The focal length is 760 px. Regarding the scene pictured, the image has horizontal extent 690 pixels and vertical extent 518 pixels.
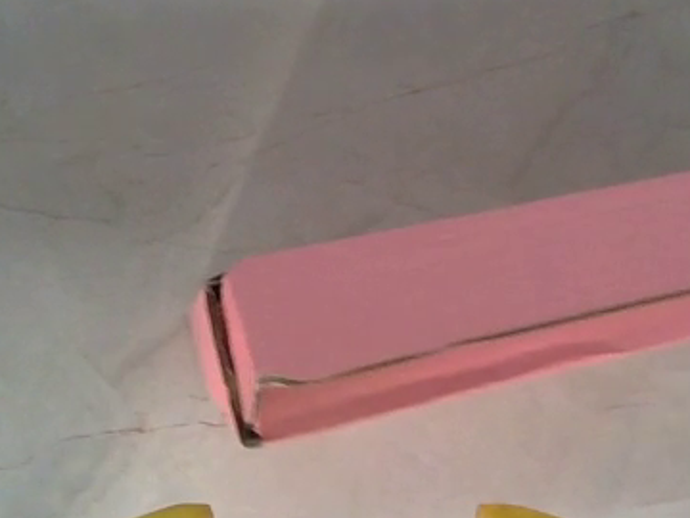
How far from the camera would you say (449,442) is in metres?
0.265

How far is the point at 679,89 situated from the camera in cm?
29.3

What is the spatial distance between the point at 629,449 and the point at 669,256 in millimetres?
165

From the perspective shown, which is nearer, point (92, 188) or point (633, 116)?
point (92, 188)

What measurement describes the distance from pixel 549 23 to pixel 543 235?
0.562 feet

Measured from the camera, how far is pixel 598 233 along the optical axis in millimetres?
140

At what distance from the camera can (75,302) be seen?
0.238 metres

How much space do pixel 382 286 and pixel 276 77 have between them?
0.492 ft

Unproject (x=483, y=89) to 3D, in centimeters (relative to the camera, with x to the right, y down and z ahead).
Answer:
(5.0, -6.1, 27.3)

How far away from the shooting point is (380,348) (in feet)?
0.391

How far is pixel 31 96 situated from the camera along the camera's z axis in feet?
0.778

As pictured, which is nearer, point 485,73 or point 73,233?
point 73,233

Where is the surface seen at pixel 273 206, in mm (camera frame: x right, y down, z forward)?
(-24, -18, 254)

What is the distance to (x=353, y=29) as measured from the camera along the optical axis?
26.3 cm

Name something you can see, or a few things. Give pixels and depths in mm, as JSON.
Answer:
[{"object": "box", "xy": [600, 279], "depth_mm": 135}]

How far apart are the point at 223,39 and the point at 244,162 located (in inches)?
1.65

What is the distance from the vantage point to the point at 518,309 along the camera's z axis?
0.420ft

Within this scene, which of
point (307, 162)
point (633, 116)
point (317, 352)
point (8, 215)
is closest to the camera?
point (317, 352)
